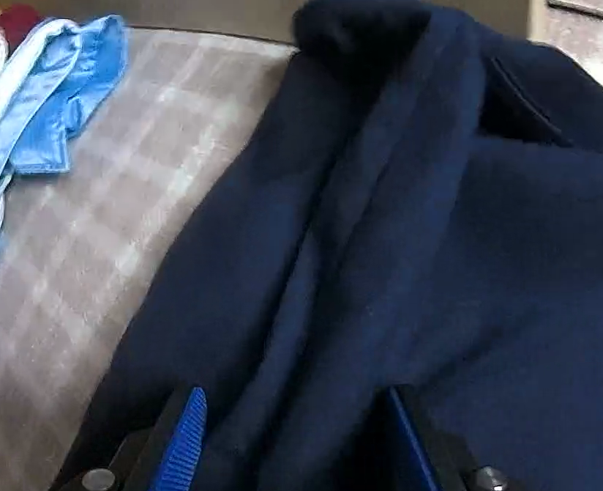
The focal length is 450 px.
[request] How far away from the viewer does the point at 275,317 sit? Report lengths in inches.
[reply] 4.9 in
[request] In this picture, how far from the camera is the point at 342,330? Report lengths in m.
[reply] 0.113 m
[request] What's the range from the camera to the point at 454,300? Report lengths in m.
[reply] 0.119 m
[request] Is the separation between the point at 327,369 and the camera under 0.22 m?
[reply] yes
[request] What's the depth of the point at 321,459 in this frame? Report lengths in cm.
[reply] 10.6 cm
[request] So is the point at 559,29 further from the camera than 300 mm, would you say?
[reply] no
